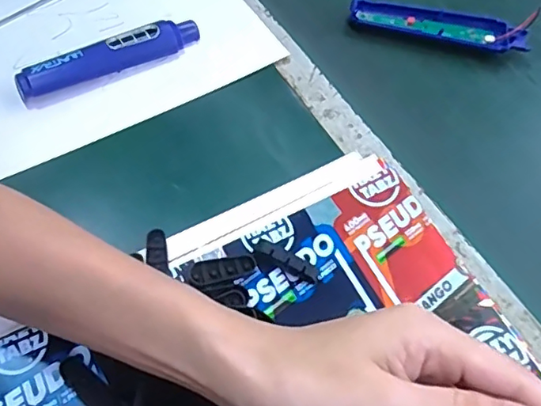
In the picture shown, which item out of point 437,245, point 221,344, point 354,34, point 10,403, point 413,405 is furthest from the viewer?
point 354,34

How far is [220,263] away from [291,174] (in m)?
0.11

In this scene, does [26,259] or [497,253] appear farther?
[497,253]

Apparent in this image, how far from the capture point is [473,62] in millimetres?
555

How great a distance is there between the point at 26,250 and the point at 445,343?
0.680ft

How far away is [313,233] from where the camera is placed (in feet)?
1.37

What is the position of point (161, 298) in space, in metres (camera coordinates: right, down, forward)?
(-0.054, 0.046, 0.260)

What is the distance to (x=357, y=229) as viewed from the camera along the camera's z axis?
42.4 centimetres

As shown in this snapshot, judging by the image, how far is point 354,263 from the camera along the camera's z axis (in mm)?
415

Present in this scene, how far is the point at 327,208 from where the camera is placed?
1.401 feet

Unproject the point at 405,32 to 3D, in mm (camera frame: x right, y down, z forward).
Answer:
(133, -174, 551)

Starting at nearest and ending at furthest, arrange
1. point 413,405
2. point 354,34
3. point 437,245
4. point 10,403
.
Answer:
point 413,405
point 10,403
point 437,245
point 354,34

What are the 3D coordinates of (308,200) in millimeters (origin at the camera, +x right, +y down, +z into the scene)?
(28, -3, 428)

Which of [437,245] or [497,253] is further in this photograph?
[497,253]

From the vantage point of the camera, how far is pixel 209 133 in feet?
1.48

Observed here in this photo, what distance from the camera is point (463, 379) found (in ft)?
0.81

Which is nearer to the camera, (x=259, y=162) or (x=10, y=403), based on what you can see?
(x=10, y=403)

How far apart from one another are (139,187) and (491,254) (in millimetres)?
372

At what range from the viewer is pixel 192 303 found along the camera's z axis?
0.26 m

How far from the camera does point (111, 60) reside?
0.45 metres

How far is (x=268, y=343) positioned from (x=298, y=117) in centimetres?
26.9

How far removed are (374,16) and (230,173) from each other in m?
0.24

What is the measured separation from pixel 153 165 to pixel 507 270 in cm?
38.5
